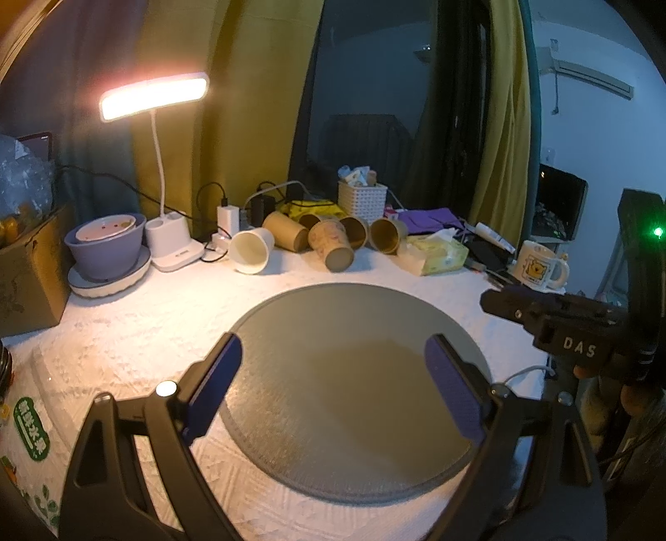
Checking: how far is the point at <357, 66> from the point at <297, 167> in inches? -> 16.6
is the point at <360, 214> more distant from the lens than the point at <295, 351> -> Yep.
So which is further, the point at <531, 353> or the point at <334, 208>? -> point at <334, 208>
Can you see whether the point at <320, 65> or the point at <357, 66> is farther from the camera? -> point at <357, 66>
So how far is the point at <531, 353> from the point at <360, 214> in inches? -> 18.9
